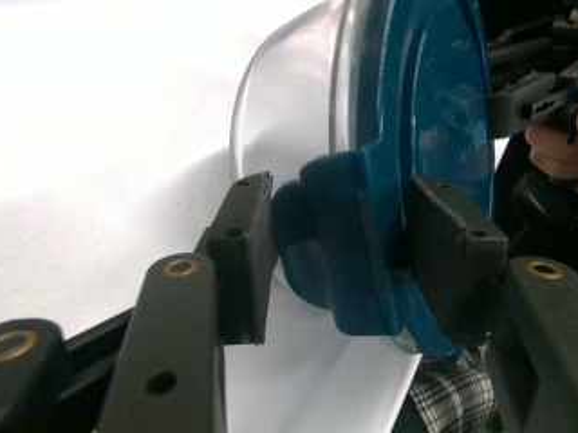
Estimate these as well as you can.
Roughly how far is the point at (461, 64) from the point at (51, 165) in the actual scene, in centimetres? Close to 16.3 centimetres.
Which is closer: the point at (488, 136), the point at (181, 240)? The point at (181, 240), I think.
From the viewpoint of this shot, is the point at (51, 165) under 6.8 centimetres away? no
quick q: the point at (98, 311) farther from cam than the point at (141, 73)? no
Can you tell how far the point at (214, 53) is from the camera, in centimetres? That's 21.6 centimetres.
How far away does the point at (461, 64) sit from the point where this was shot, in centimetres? Depth: 16.2 centimetres.
